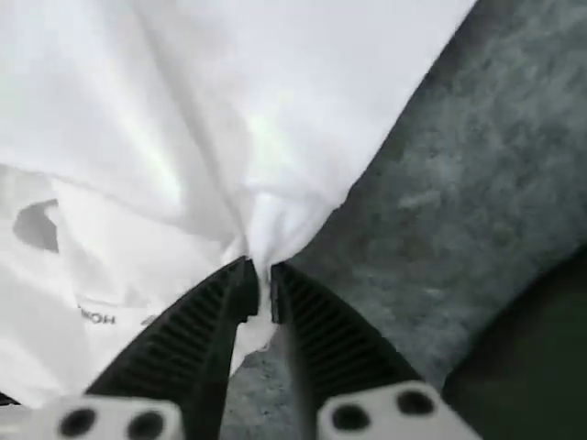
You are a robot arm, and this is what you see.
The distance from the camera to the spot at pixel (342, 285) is 0.163 meters.
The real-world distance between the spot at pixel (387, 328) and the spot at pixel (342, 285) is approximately 0.028 meters.
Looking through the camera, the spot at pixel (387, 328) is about 0.171 meters away.
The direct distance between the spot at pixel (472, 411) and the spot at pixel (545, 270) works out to 0.055 meters.
